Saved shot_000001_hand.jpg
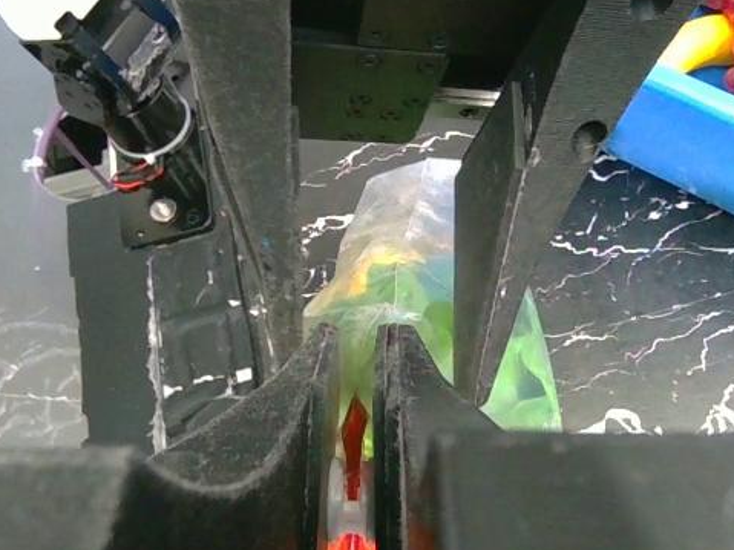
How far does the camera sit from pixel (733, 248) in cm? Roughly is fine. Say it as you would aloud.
Forty-four centimetres.
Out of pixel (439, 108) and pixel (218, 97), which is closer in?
Pixel (218, 97).
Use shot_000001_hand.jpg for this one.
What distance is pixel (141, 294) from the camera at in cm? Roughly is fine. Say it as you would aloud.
Forty-eight centimetres.
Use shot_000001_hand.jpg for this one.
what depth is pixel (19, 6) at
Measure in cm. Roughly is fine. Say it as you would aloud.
Thirty-eight centimetres.
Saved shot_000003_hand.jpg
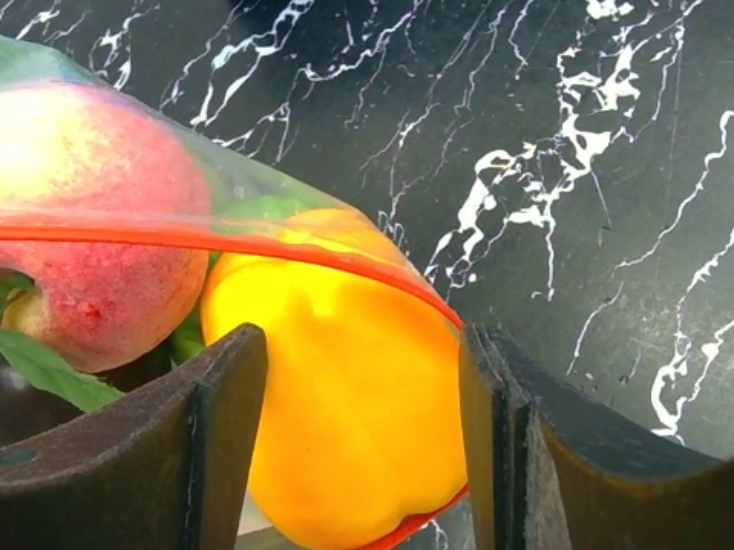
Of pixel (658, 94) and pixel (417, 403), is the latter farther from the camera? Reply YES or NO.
NO.
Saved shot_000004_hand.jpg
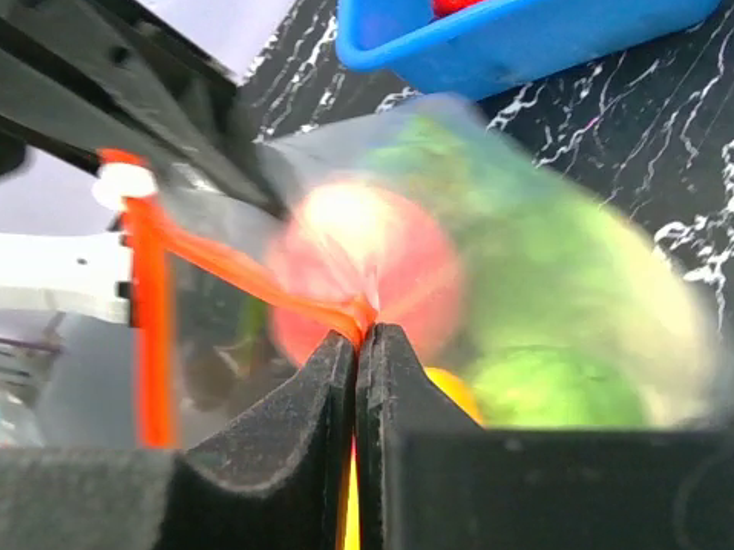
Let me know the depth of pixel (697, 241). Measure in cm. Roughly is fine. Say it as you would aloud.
Forty-four centimetres.
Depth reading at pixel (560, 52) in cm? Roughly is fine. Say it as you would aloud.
Fifty-two centimetres.
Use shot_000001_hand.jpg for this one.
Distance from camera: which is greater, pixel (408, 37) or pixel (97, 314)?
Pixel (97, 314).
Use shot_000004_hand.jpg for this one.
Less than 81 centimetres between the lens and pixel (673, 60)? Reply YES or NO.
YES.
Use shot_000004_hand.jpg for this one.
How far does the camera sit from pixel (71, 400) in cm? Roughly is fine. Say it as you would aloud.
Eighty-one centimetres.
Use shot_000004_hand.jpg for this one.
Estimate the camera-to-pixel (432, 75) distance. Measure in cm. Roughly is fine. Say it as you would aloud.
Fifty-five centimetres.
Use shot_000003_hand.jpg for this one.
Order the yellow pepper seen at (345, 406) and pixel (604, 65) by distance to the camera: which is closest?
The yellow pepper seen at (345, 406).
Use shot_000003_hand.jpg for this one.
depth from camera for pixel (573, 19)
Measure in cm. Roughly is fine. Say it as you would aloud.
Thirty-seven centimetres.
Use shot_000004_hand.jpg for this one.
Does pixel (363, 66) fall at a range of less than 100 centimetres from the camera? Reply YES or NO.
YES.
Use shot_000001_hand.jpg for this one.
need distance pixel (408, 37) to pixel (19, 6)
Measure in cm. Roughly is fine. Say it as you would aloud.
Thirty-three centimetres.
